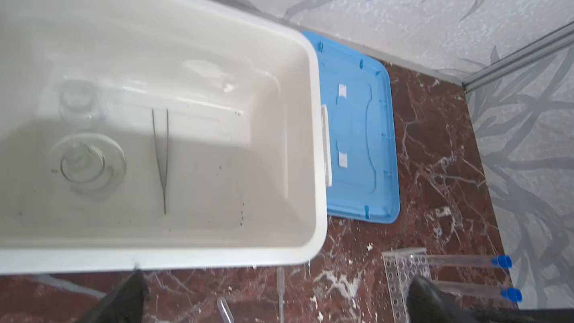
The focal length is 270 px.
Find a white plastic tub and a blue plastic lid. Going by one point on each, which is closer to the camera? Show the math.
White plastic tub: pixel (21, 23), depth ≈ 27.1 cm
Blue plastic lid: pixel (355, 84), depth ≈ 57.9 cm
Depths: 27.1 < 57.9
Closer: white plastic tub
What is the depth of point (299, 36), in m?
0.321
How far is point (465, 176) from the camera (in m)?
0.655
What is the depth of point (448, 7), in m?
0.570
